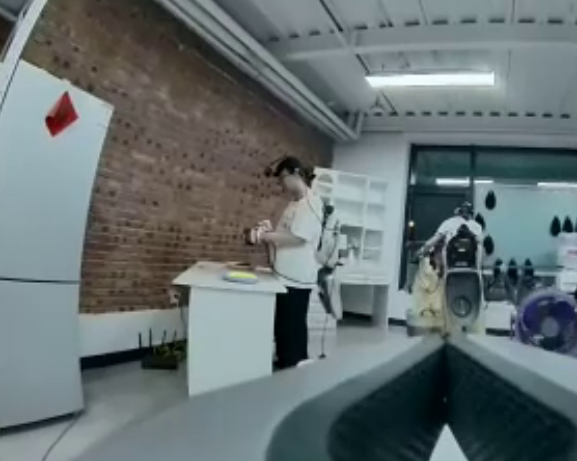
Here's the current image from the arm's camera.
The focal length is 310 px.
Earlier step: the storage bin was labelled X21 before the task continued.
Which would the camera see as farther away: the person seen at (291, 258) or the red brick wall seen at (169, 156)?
the red brick wall

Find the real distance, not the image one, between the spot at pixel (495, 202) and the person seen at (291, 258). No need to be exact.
2.9 m

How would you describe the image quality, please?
Slightly blurry, with wide-angle distortion

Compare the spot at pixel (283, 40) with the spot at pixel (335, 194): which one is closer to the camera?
the spot at pixel (283, 40)

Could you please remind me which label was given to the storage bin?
The storage bin was labelled X21.

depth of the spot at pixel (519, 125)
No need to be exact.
3.0 m

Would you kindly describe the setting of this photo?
It is an indoor room with white furniture and a large window.

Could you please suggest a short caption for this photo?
People working in a bright indoor room

